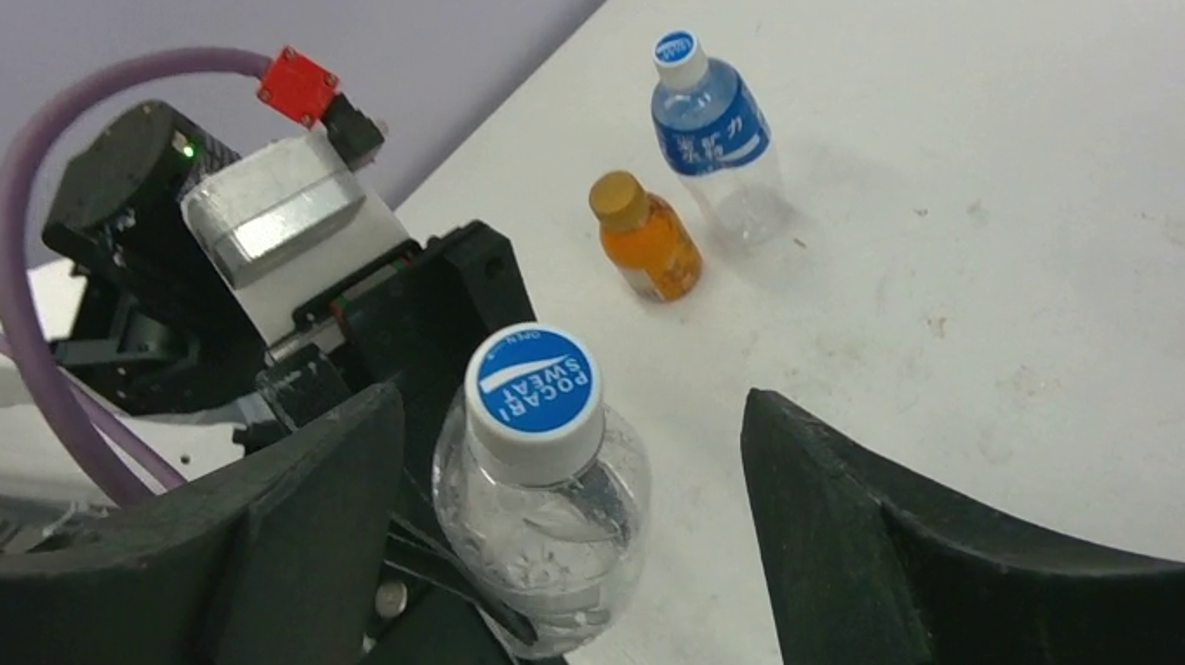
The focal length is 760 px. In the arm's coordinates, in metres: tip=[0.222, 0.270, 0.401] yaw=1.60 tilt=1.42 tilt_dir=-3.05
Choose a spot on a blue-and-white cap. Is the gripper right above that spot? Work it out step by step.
Blue-and-white cap: pixel (532, 382)
Spot straight below the gripper: (588, 412)
Error right in the picture ≈ -0.011 m
Error up in the picture ≈ 0.006 m
Picture right, in the arm's axes = (cos(yaw), sin(yaw)) = (cos(1.60), sin(1.60)) = (-0.029, 1.000)
Picture up, in the arm's axes = (-sin(yaw), cos(yaw)) = (-1.000, -0.029)
Move = error right × picture right + error up × picture up = -0.011 × (-0.029, 1.000) + 0.006 × (-1.000, -0.029) = (-0.006, -0.011) m
New position = tip + move = (0.222, 0.270) + (-0.006, -0.011) = (0.216, 0.259) m
Distance to move = √((-0.006)² + (-0.011)²) = 0.013 m
Lined up (within 0.02 m)? 0.013 < 0.02, so yes
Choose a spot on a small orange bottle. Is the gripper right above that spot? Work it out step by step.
Small orange bottle: pixel (648, 245)
Spot straight below the gripper: (588, 412)
Error right in the picture ≈ -0.088 m (as if seen from straight overhead; perspective puts the point's pixel right of the landing spot)
Error up in the picture ≈ 0.270 m
Picture right, in the arm's axes = (cos(yaw), sin(yaw)) = (cos(1.60), sin(1.60)) = (-0.029, 1.000)
Picture up, in the arm's axes = (-sin(yaw), cos(yaw)) = (-1.000, -0.029)
Move = error right × picture right + error up × picture up = -0.088 × (-0.029, 1.000) + 0.270 × (-1.000, -0.029) = (-0.267, -0.096) m
New position = tip + move = (0.222, 0.270) + (-0.267, -0.096) = (-0.045, 0.174) m
Distance to move = √((-0.267)² + (-0.096)²) = 0.284 m
Lined up (within 0.02 m)? 0.284 ≥ 0.02, so no
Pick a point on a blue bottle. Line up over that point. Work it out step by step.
Blue bottle: pixel (711, 124)
Spot straight below the gripper: (588, 412)
Error right in the picture ≈ -0.013 m (as if seen from straight overhead; perspective puts the point's pixel right of the landing spot)
Error up in the picture ≈ 0.293 m
Picture right, in the arm's axes = (cos(yaw), sin(yaw)) = (cos(1.60), sin(1.60)) = (-0.029, 1.000)
Picture up, in the arm's axes = (-sin(yaw), cos(yaw)) = (-1.000, -0.029)
Move = error right × picture right + error up × picture up = -0.013 × (-0.029, 1.000) + 0.293 × (-1.000, -0.029) = (-0.293, -0.021) m
New position = tip + move = (0.222, 0.270) + (-0.293, -0.021) = (-0.071, 0.249) m
Distance to move = √((-0.293)² + (-0.021)²) = 0.294 m
Already lined up (within 0.02 m)? 0.294 ≥ 0.02, so no
